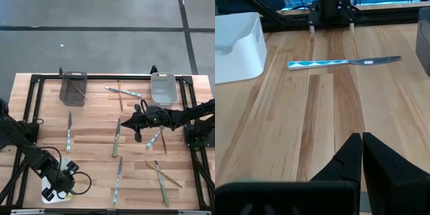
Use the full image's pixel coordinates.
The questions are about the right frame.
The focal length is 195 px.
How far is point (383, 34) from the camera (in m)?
0.488
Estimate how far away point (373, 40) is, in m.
0.466
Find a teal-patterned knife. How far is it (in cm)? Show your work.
Location: (345, 62)
Edge pixels: (288, 65), (400, 60)
Size in pixels = sqrt((400 - 288)^2 + (65 - 60)^2) = 112 px
True size ≈ 22.9 cm
Depth = focal length * true size / size in pixels = 195 * 22.9 / 112 = 39.9 cm
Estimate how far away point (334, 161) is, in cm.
7.1
